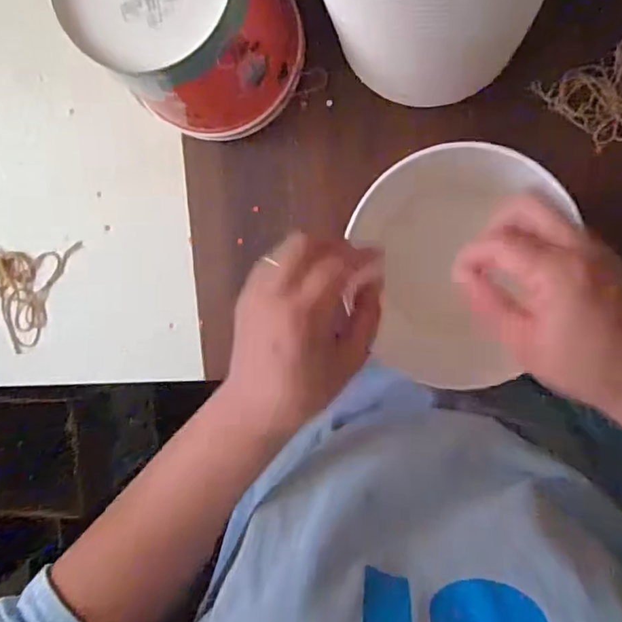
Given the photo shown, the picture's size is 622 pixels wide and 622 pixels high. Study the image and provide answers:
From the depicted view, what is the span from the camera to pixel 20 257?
1.873 ft

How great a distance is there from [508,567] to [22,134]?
1.911 ft

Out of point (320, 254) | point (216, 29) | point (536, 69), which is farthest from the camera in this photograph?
point (536, 69)

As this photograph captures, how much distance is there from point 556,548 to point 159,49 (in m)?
0.380

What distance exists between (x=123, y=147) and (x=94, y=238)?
98 mm

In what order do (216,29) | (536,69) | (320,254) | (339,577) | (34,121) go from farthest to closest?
(34,121)
(536,69)
(216,29)
(320,254)
(339,577)

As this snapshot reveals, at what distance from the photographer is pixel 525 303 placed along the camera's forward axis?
26.7 centimetres

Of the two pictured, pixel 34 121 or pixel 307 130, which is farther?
pixel 34 121

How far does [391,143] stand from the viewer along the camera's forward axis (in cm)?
49.1

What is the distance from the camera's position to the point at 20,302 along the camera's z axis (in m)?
0.576

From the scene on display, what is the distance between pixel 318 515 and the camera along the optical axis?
28.3 cm

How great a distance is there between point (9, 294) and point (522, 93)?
542 mm

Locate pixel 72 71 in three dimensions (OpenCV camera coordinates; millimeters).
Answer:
(-240, -243, 545)

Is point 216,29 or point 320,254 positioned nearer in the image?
point 320,254

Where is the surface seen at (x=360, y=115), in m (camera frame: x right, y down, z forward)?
(0.046, -0.181, 0.486)

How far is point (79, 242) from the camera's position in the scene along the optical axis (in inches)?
22.08

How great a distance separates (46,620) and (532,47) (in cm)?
53.4

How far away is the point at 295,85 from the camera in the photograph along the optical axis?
48.4cm

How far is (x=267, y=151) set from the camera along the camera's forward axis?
0.503 meters

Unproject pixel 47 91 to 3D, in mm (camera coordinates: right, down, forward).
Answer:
(-267, -225, 551)

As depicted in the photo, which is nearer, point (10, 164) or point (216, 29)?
point (216, 29)

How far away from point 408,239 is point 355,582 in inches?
12.77

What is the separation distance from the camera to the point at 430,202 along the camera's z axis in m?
0.486
